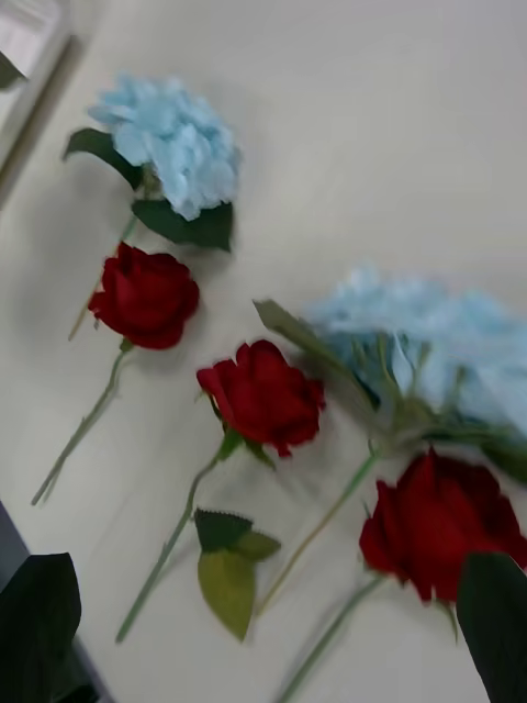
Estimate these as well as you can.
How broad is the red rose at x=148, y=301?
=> Something like 8 centimetres.
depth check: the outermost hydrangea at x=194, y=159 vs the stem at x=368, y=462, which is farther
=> The outermost hydrangea is further.
